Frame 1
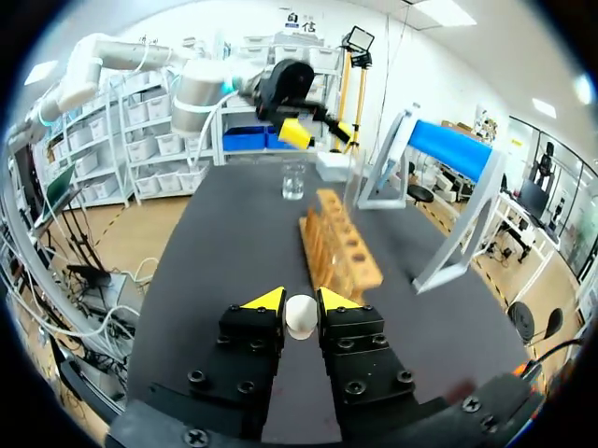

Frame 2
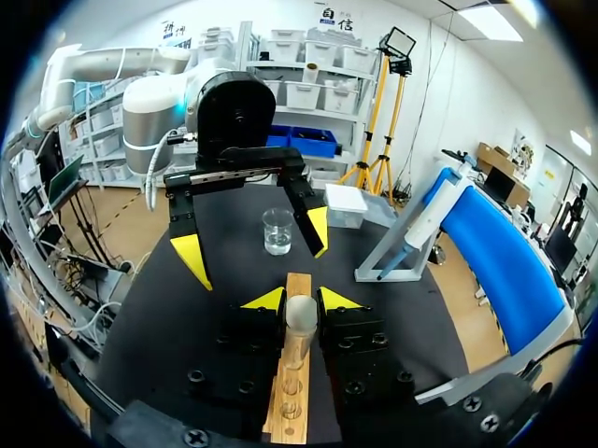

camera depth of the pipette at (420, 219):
225 mm
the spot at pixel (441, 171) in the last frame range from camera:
236 mm
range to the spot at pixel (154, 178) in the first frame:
1679 mm
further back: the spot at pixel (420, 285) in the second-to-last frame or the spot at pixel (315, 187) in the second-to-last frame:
the spot at pixel (315, 187) in the second-to-last frame
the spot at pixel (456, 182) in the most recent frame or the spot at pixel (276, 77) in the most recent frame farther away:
the spot at pixel (276, 77) in the most recent frame
